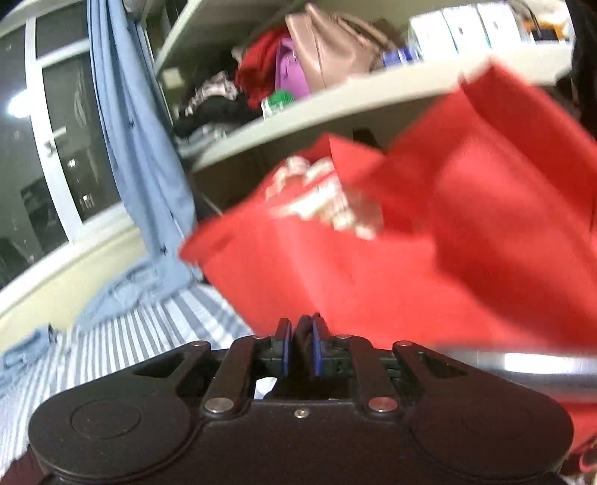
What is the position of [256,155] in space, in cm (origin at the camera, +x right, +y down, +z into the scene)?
(-21.4, -49.2, 127.4)

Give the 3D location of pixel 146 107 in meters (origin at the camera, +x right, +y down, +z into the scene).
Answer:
(-0.551, -0.536, 0.779)

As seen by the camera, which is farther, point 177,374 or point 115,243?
point 115,243

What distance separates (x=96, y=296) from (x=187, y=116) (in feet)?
2.554

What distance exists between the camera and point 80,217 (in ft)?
3.168

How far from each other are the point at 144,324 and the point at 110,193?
751 millimetres

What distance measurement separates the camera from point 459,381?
61mm

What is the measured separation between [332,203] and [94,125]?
132.5 cm

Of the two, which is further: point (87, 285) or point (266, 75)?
point (87, 285)

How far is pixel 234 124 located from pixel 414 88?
571mm

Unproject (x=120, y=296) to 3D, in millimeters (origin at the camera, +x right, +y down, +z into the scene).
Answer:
(-661, 143, 862)

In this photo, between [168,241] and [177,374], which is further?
[168,241]

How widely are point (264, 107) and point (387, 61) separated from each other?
1.054ft

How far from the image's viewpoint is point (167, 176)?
838mm

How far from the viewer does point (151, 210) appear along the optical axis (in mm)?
879

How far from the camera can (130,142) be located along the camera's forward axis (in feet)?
2.701

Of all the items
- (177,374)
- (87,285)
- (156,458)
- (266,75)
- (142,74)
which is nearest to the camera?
(156,458)

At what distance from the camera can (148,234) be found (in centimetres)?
88.2

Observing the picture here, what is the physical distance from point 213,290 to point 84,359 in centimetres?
45.9

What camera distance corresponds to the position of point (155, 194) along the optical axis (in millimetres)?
859

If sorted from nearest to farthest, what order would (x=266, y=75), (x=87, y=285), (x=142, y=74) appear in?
(x=266, y=75) → (x=142, y=74) → (x=87, y=285)

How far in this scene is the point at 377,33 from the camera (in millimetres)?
540

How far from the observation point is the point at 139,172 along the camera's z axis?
85.1 cm
